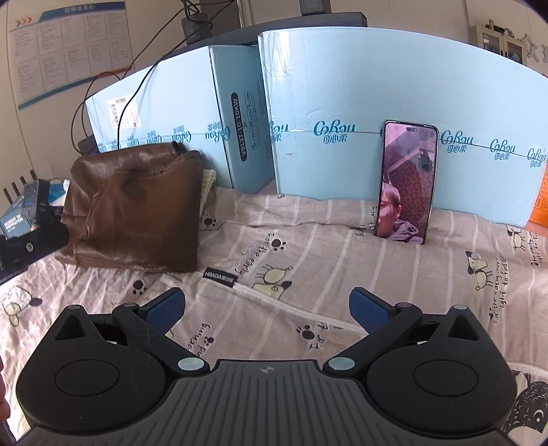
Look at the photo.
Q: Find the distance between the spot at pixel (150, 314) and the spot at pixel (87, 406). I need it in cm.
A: ~6.3 cm
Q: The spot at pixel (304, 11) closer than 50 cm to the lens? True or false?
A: true
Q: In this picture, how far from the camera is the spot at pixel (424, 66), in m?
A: Close to 0.216 m.
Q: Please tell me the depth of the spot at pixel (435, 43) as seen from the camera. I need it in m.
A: Approximately 0.191 m.
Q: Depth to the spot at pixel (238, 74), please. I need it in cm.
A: That's 35.0 cm.
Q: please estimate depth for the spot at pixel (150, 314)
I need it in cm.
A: It's 9.6 cm away.
